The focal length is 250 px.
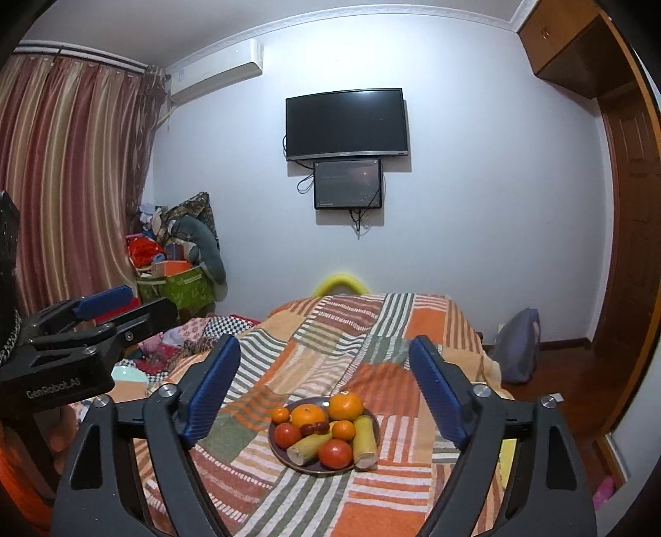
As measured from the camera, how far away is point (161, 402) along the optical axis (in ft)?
0.226

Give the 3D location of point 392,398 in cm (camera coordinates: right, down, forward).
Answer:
(13.9, 25.1, 46.0)

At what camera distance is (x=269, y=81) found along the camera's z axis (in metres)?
1.365

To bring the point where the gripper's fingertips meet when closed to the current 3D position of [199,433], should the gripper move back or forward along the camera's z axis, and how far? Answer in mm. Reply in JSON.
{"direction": "back", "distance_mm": 59}

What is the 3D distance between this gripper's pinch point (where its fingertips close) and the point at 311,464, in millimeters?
318

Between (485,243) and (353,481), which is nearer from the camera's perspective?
(353,481)

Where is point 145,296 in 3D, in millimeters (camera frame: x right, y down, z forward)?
(-1228, 156, 1456)

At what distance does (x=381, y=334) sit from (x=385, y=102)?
4.127ft

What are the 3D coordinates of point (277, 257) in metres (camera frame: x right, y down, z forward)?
(-0.302, -0.109, 1.652)

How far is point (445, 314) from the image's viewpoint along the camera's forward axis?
2.476ft

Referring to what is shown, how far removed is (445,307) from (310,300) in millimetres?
459

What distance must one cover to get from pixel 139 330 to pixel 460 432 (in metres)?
0.146

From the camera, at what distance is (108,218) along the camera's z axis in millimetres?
1277

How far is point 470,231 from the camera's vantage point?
130.9 cm

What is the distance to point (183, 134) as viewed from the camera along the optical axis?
5.283 feet

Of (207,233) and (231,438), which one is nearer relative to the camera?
(231,438)

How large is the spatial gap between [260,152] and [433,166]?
3.575ft

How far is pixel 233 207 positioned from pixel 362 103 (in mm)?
1080

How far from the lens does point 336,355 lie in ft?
2.145

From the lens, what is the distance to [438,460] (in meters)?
0.295

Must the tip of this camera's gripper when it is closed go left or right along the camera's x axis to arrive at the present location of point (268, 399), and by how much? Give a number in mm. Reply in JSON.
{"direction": "left", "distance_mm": 116}

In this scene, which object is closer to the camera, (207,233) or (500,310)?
(500,310)

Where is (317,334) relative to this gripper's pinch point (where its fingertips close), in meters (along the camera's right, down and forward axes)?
(-0.016, 0.135, 0.582)

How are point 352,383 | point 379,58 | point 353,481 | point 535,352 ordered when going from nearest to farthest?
point 353,481, point 352,383, point 535,352, point 379,58

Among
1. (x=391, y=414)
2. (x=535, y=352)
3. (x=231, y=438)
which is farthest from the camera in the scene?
(x=535, y=352)

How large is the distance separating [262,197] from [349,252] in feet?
2.177

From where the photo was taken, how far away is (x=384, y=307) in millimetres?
819
